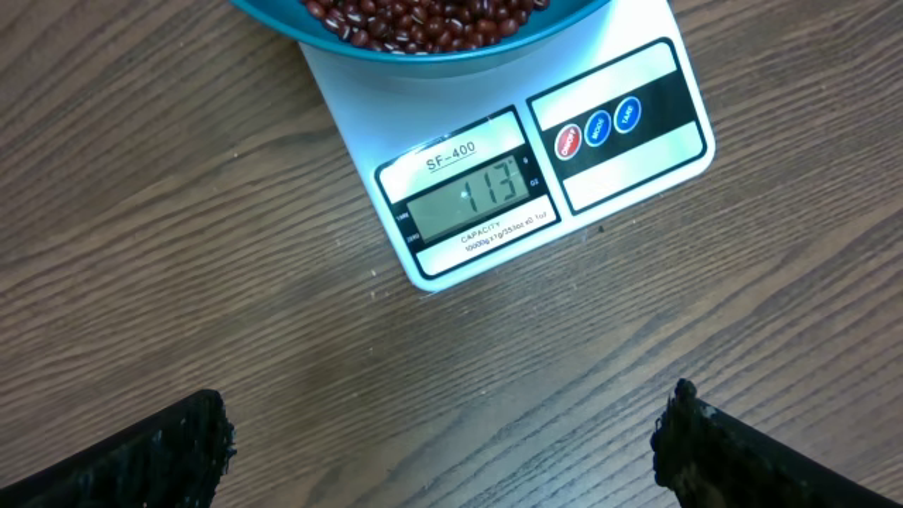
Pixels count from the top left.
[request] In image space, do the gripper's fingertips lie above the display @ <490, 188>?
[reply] no
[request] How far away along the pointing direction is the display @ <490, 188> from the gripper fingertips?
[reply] 0.127m
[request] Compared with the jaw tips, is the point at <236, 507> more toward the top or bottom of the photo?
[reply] bottom
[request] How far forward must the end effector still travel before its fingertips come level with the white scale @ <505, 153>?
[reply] 0.132m
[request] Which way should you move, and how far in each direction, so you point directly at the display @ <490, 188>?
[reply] right 0.017m, up 0.009m
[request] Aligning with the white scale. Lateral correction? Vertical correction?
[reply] right 0.024m, up 0.023m
